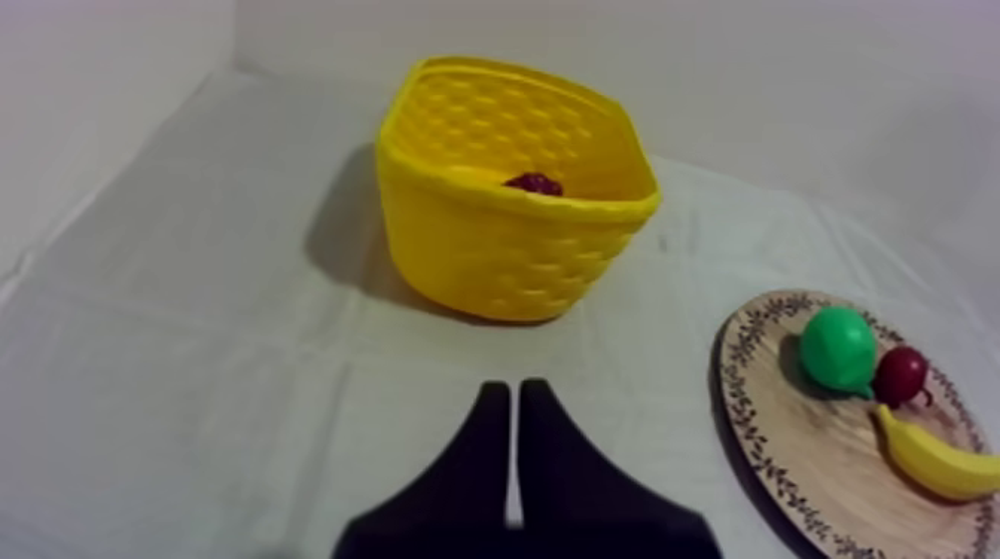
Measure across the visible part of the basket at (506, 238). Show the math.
Physical span ≈ 17.0 cm
Opposite edges: (377, 154), (636, 232)
Apparent span = √((636 - 377)² + (232 - 154)²) = 270 px
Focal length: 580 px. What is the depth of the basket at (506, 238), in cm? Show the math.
Distance = focal length × physical span / apparent span = 580 × 17.0 / 270 = 36.5 cm
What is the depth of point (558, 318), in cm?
42.9
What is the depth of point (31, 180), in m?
0.33
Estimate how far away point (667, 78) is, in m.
0.64
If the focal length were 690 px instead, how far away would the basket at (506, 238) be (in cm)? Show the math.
Distance = focal length × physical span / apparent span = 690 × 17.0 / 270 = 43.4 cm
